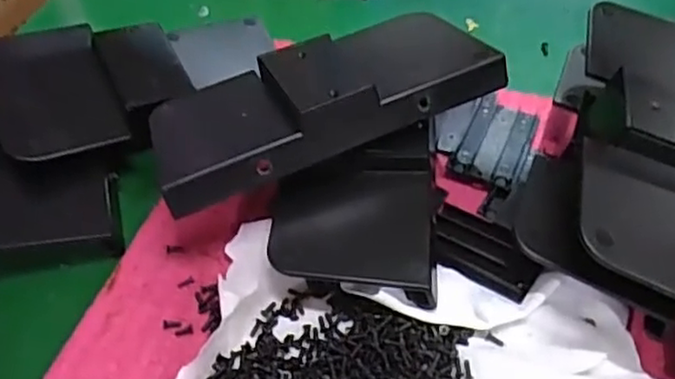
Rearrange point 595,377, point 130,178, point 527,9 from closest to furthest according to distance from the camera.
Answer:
point 595,377 < point 130,178 < point 527,9

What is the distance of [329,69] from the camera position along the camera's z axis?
1.034ft

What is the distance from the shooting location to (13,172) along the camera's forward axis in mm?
349

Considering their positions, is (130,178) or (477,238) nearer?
(477,238)

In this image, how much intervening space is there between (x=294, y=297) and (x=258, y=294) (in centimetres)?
1.7

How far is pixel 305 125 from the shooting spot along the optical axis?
29.8 cm

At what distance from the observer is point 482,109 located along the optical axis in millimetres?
369

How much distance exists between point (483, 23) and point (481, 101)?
0.311ft

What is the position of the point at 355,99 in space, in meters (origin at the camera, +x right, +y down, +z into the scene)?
(0.008, -0.040, 0.303)

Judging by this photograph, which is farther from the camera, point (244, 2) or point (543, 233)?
point (244, 2)

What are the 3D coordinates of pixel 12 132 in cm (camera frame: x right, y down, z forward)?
(-15.8, -2.8, 33.5)

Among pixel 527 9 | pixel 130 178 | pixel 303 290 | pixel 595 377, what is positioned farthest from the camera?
pixel 527 9

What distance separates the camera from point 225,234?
0.33m

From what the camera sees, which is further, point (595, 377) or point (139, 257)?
point (139, 257)

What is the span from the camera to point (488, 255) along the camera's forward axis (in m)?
0.32

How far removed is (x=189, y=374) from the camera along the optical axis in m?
0.28

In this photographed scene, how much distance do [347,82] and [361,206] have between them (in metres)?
0.06

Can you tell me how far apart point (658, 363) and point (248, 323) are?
174 millimetres

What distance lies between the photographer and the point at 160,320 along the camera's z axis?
0.30 meters

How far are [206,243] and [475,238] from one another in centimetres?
12.9

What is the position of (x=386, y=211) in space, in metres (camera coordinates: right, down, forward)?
(0.024, 0.010, 0.331)

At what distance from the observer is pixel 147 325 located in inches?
11.97

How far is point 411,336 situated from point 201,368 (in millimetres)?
88
